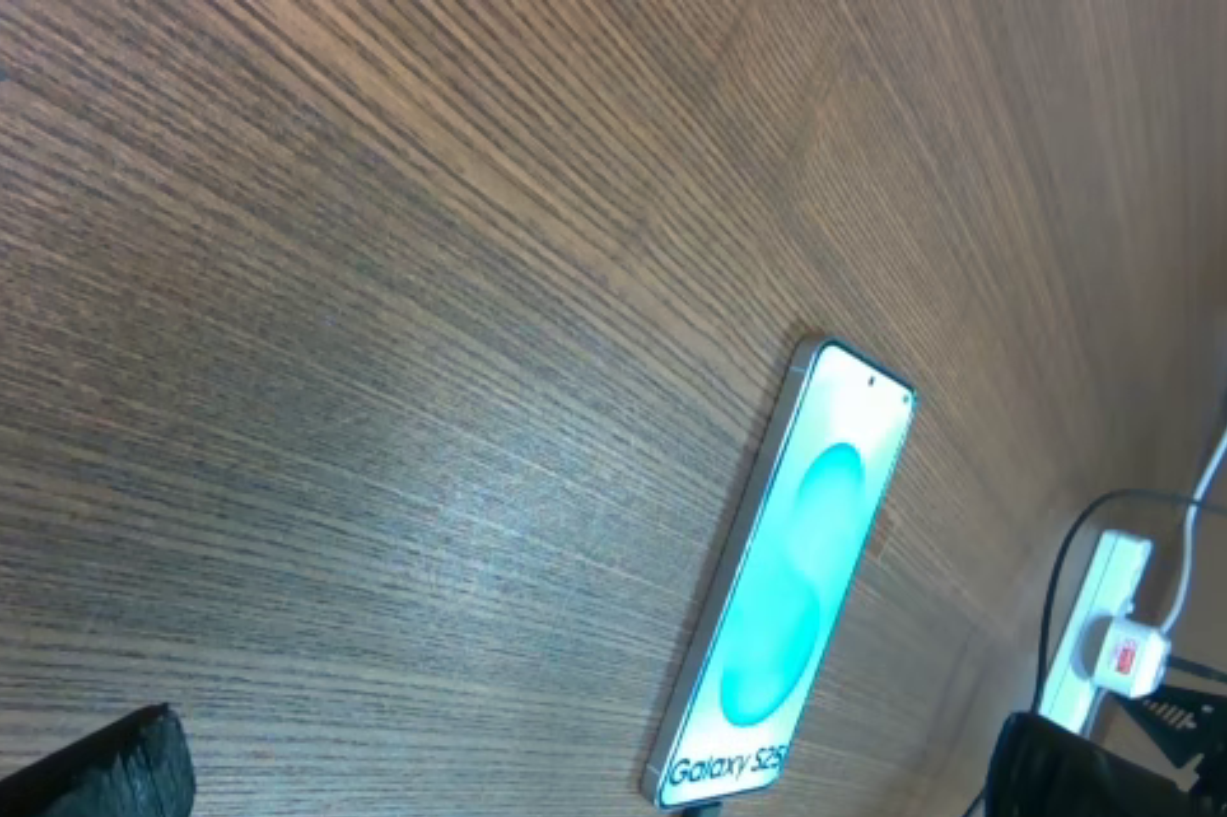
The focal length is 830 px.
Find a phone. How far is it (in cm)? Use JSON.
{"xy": [841, 421], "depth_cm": 24.8}
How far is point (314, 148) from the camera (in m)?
0.126
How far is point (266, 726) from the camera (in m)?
0.148
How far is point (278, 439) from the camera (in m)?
0.135
